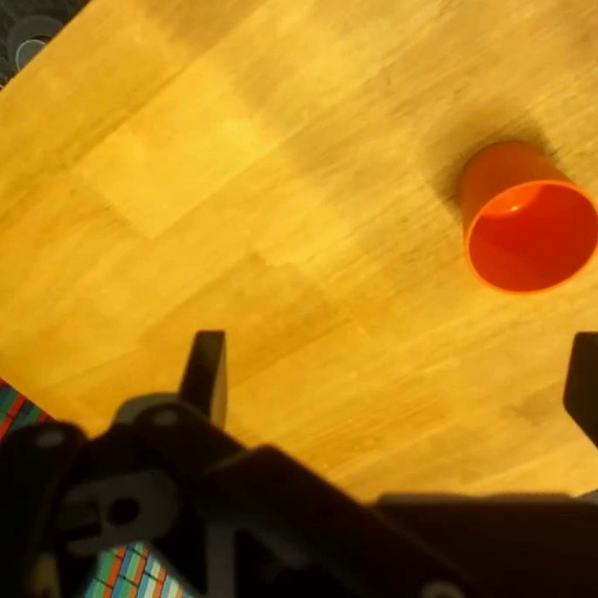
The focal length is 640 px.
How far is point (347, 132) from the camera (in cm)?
43.3
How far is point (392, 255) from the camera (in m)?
0.485
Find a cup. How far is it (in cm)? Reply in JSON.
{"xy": [529, 212], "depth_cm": 43.7}
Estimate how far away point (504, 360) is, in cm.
53.3
